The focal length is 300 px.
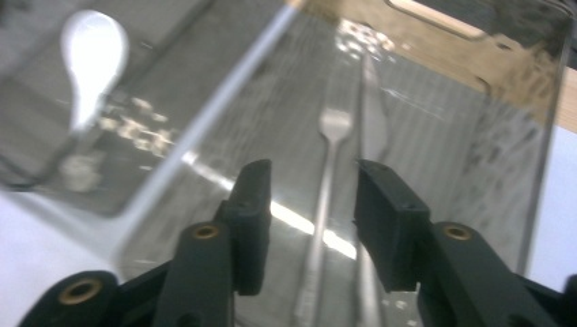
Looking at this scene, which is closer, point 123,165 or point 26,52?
point 123,165

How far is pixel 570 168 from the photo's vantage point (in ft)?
0.756

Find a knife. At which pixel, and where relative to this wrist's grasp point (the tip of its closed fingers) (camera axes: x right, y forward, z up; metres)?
(370, 115), offset (0.058, 0.124, 0.048)

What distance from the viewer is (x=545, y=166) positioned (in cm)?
14.6

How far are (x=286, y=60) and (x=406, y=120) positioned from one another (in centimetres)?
11.0

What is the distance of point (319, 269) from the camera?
7.59 inches

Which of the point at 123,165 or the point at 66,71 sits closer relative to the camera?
the point at 123,165

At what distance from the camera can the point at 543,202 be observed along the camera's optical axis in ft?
0.720

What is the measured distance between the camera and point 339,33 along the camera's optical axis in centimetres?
26.4

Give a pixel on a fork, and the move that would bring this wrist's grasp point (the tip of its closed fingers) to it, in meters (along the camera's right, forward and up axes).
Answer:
(327, 179), offset (0.020, 0.103, -0.002)

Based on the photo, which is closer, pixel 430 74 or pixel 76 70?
pixel 76 70

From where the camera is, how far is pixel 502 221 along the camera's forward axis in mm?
154

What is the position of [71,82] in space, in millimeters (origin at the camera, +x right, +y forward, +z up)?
(-170, 230, 65)

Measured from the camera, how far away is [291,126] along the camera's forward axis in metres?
0.228

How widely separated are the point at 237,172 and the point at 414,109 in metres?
0.151

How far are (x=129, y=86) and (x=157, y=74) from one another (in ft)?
0.059

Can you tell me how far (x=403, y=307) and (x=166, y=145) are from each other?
0.190 m

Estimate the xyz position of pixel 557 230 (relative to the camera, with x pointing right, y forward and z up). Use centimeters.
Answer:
(19.5, 21.2, -4.8)

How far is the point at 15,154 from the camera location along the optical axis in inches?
8.20
